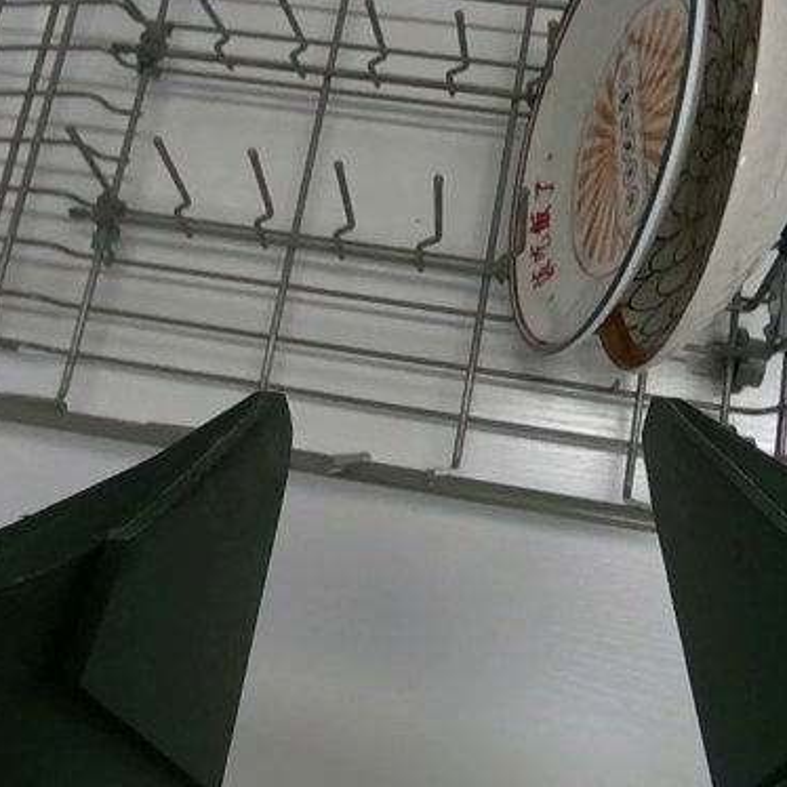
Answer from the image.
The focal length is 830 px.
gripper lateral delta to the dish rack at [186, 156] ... left: 17 cm
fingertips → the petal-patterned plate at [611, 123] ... 26 cm
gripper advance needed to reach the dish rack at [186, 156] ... 31 cm
